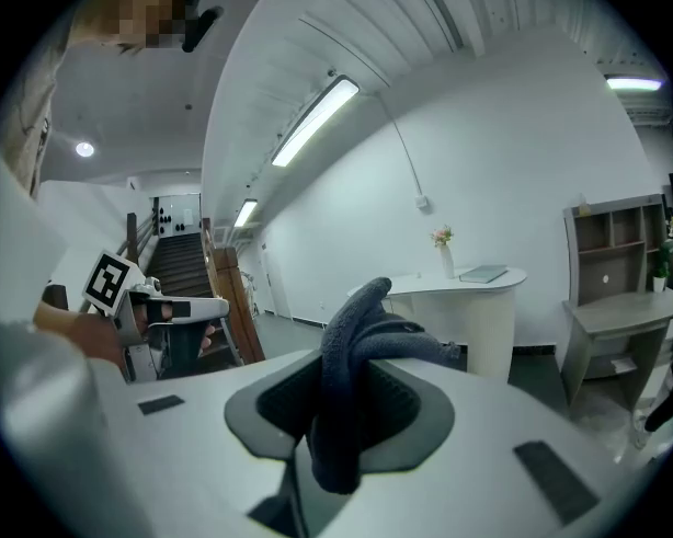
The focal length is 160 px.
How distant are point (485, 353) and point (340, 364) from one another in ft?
3.63

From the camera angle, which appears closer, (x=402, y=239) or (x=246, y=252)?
(x=402, y=239)

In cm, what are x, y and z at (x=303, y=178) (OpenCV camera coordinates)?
(-50.6, -137.8, 231.0)

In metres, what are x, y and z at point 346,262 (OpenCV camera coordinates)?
(0.124, -0.078, 1.961)

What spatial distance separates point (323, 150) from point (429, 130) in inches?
52.77

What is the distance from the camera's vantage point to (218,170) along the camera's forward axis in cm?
166.1

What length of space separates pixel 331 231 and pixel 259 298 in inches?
143.81

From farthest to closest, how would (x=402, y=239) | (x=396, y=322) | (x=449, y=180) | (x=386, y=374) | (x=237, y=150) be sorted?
(x=237, y=150) → (x=402, y=239) → (x=449, y=180) → (x=396, y=322) → (x=386, y=374)

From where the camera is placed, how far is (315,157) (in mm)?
2046

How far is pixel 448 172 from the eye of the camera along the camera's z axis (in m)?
1.02

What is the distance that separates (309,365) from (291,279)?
3.10 meters

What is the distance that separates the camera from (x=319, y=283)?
7.995 ft

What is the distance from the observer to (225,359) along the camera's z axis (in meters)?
1.49

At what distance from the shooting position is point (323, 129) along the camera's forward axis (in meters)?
1.72

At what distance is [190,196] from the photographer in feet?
11.95

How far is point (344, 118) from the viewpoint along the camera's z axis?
5.175 ft

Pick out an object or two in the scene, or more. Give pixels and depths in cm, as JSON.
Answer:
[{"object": "cloth", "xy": [364, 321], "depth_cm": 10.3}]
